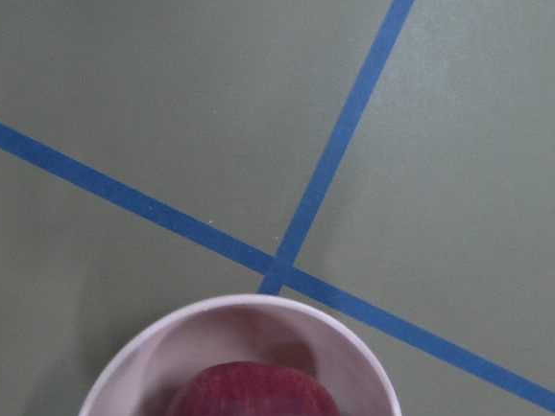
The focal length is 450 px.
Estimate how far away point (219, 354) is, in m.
0.197
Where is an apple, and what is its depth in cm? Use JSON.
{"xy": [253, 406], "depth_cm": 15.8}
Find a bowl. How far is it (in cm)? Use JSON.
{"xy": [127, 372], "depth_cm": 18.5}
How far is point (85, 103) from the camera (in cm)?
20.2
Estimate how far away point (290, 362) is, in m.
0.200
